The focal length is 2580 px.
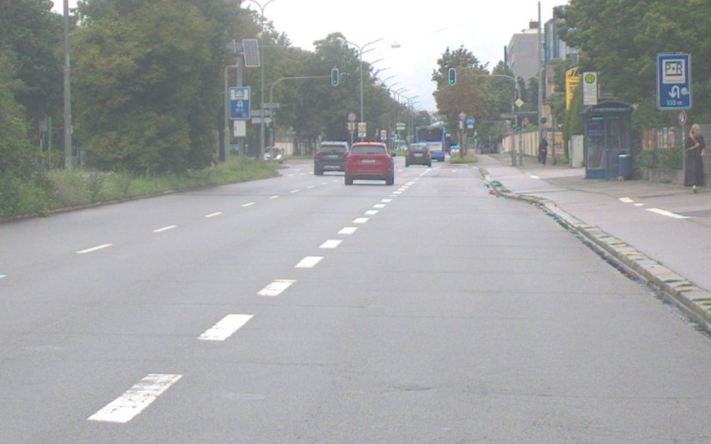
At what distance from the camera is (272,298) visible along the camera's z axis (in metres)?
25.8

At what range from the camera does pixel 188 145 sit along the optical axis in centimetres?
7882

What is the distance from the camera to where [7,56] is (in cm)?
4663

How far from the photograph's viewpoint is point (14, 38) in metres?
48.8

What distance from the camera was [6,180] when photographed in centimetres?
4841

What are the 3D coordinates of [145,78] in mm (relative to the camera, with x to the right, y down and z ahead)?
(-6442, -4399, 79229)

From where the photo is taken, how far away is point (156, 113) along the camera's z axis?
262ft

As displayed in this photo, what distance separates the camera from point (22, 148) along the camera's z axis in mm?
49053

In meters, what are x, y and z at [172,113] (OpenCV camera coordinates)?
(-5.65, -3.33, 79.68)

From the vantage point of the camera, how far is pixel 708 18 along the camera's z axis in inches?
2686

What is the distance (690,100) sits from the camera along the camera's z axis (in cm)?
7311
